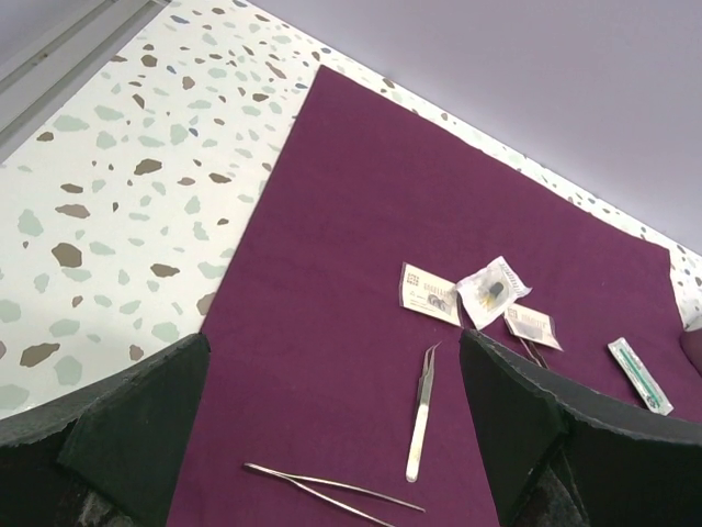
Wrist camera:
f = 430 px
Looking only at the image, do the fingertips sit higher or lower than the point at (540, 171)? lower
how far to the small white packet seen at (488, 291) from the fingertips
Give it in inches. roughly 13 inches
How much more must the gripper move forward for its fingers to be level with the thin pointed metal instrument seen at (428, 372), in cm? roughly 9 centimetres
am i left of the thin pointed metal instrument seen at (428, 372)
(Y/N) Y
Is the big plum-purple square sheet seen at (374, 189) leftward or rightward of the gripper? right
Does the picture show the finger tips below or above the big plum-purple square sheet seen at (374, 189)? below
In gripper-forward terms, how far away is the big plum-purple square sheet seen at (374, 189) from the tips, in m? roughly 0.29 metres
